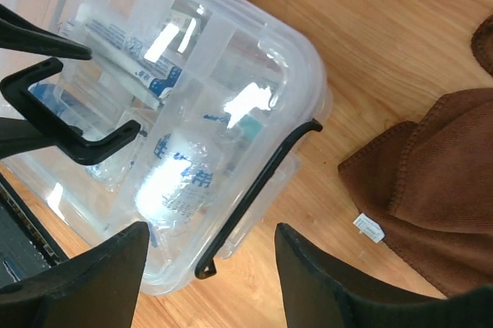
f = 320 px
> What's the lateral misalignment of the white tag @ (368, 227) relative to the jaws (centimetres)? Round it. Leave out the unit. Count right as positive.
12
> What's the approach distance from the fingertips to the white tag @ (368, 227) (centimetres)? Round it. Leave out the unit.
6
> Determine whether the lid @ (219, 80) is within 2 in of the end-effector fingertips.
No.
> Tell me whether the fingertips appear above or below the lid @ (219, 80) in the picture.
Below.
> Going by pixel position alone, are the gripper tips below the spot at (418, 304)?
No.
